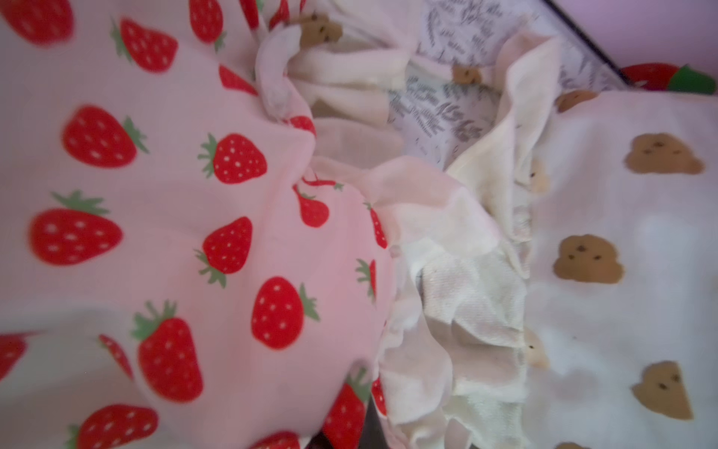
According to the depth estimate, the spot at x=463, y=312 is 18 centimeters from the camera.
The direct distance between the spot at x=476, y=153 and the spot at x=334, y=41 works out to 12 centimeters.
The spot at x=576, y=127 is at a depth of 19 centimeters.
